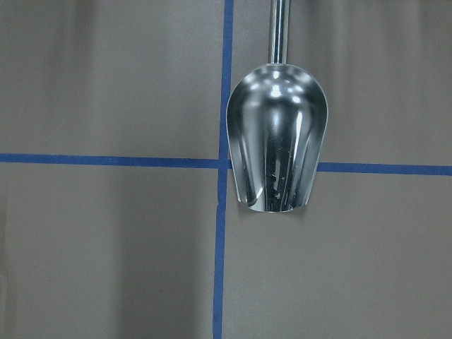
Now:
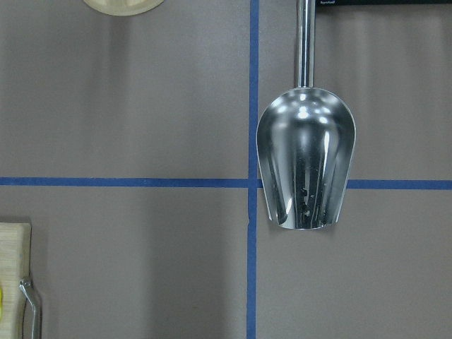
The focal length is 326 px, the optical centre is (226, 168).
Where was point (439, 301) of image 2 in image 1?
[405, 284]
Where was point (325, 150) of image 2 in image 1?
[297, 131]
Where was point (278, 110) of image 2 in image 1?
[250, 88]
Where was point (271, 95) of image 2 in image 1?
[245, 73]
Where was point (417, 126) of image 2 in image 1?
[391, 110]
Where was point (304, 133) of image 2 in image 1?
[276, 113]
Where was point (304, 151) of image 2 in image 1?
[276, 132]
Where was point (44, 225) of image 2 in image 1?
[2, 204]
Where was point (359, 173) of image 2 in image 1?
[331, 156]
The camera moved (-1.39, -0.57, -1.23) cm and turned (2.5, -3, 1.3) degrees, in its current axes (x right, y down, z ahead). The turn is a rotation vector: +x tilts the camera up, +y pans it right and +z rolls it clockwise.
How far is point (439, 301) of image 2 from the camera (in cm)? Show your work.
Same point in image 1: (405, 284)
Lens distortion: small
Without the rotation = (405, 284) rotated by (-2.5, 3, -1.3) degrees = (434, 300)
Parallax in x = 434 - 439 = -5 px, too small to triangulate
Estimated depth: about 34.0 cm
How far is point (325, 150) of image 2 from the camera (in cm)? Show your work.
Same point in image 1: (297, 131)
Lens distortion: small
Without the rotation = (297, 131) rotated by (-2.5, 3, -1.3) degrees = (314, 143)
Parallax in x = 314 - 325 = -11 px
Pixels from centre = 314 - 226 = 88 px
Depth = (focal length * move right - pixels from centre * move ahead) / parallax = (326 * (-1.39) - 88 * (-1.23)) / (-11) = (-453.14 - (-108.24)) / (-11) = -344.9 / (-11) = 31.4 cm
